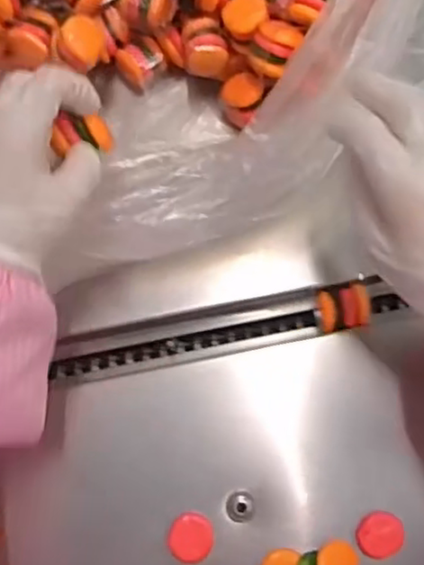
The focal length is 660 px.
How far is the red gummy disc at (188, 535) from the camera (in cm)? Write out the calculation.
Edges: (190, 512), (190, 564)
Physical size ≈ 3.3 cm
Size in the image = 564 - 512 = 52 px
Depth = focal length × physical size / size in the image = 660 × 3.3 / 52 = 41.9 cm
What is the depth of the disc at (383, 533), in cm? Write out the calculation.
Edges: (354, 535), (405, 535)
Physical size ≈ 3.2 cm
Size in the image = 405 - 354 = 51 px
Depth = focal length × physical size / size in the image = 660 × 3.2 / 51 = 41.4 cm
